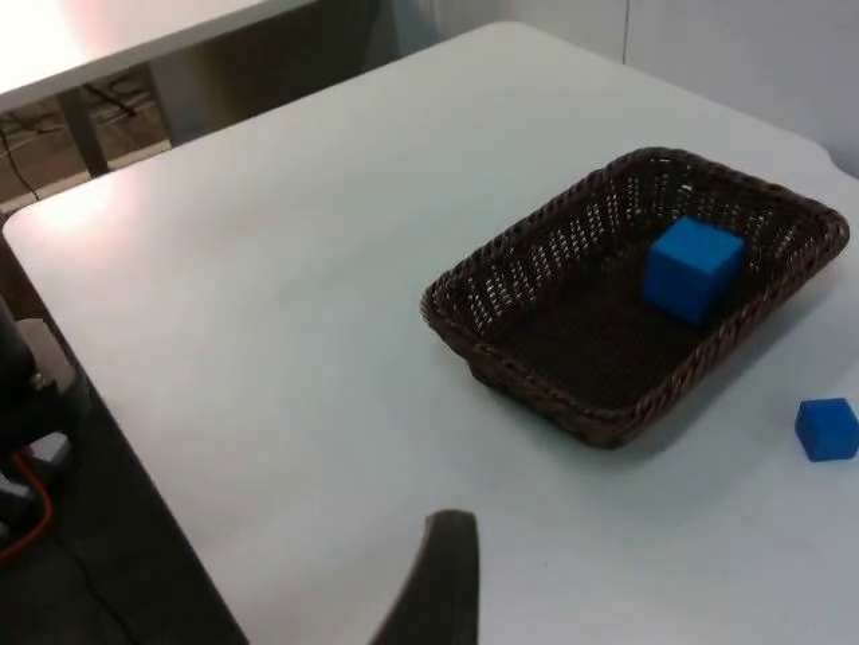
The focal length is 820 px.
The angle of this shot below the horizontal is 41 deg.
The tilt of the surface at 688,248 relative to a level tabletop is 3 deg.
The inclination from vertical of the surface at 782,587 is 90 deg.
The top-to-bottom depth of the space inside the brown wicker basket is 6.1 centimetres.
